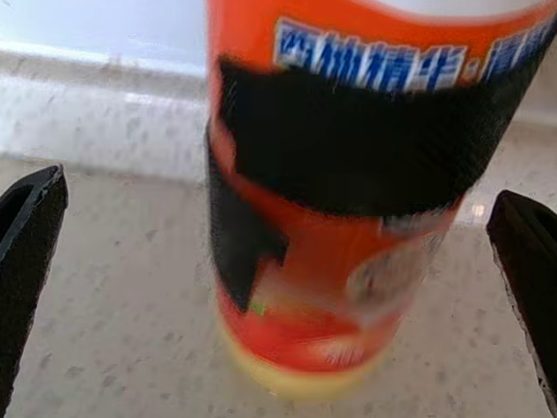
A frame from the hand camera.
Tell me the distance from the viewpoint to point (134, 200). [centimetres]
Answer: 23.2 centimeters
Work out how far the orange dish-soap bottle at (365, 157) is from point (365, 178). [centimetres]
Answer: 0.5 centimeters
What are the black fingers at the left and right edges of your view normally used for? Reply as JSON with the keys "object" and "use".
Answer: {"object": "black gripper fingers", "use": "grasping and holding objects"}
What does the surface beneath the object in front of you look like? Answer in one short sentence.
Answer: It is a pale, speckled surface that looks like stone.
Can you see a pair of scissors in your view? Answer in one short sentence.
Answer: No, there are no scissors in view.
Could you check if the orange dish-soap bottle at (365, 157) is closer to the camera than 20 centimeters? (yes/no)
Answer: yes
